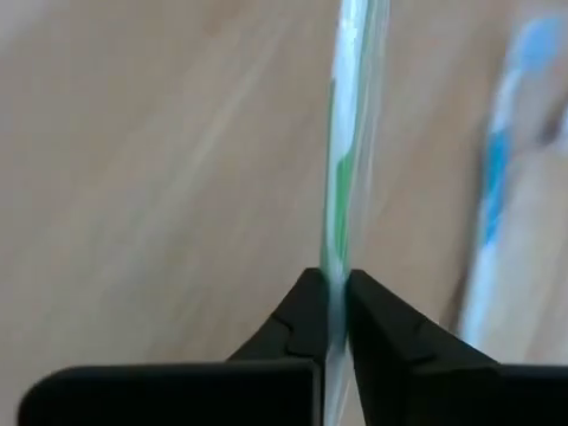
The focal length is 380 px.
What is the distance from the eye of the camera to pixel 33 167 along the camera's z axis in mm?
119

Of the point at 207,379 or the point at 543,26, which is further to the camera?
the point at 543,26

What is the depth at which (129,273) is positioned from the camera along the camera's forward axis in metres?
0.122

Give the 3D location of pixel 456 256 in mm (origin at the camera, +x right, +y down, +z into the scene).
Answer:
(74, 19, 161)

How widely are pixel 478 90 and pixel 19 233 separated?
19.7 centimetres

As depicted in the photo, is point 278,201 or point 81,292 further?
point 278,201

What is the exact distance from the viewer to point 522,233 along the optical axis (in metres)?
0.175

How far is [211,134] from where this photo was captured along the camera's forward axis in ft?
0.453

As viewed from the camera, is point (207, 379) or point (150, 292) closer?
point (207, 379)

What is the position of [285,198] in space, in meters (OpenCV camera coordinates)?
(0.001, -0.005, 0.142)

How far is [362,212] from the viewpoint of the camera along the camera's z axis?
151mm

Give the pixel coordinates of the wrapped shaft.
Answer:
[335, 290]

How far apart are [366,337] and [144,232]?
80 millimetres

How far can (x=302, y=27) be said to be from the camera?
0.519 ft

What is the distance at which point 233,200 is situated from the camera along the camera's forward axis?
5.35 inches

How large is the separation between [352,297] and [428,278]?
7.8cm

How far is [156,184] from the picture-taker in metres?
0.129

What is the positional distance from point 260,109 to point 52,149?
7.0cm
